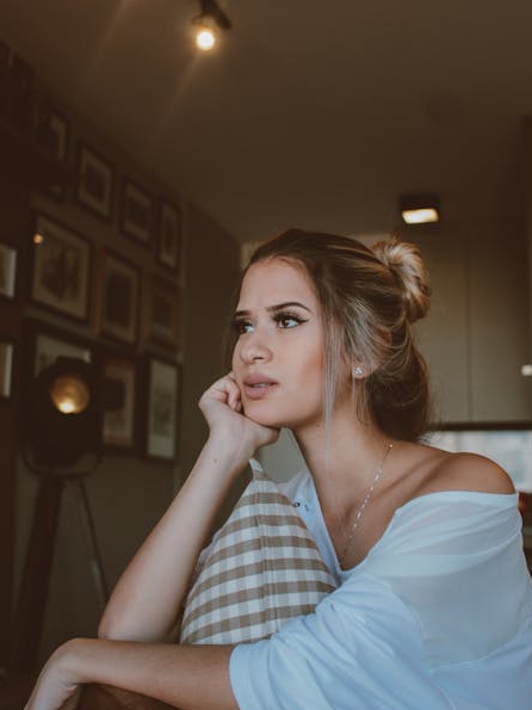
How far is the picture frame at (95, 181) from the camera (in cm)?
437.5
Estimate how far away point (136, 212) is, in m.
4.801
